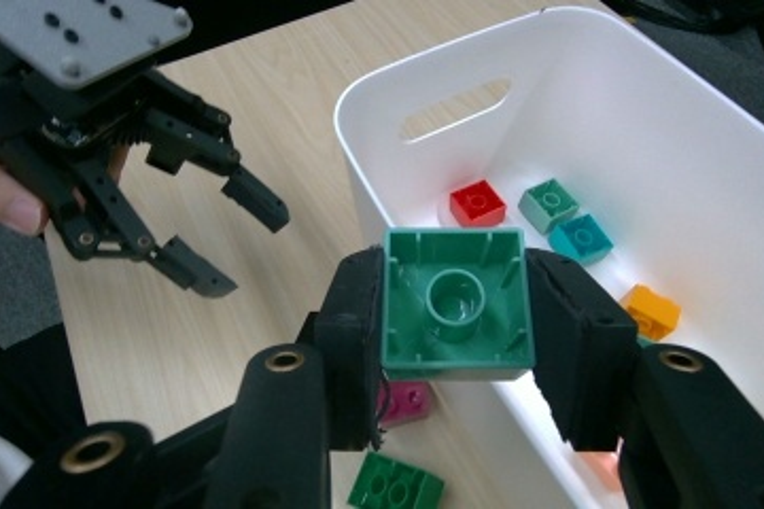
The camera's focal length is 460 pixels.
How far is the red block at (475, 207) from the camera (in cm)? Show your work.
True size ≈ 3.8 cm
Edges: (452, 216), (500, 198)
Size in pixels = √((500 − 452)² + (216 − 198)²) = 51 px
Depth = focal length × true size / size in pixels = 460 × 3.8 / 51 = 34.3 cm
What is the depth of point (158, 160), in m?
0.264
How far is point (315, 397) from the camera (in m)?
0.061
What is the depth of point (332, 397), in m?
0.075
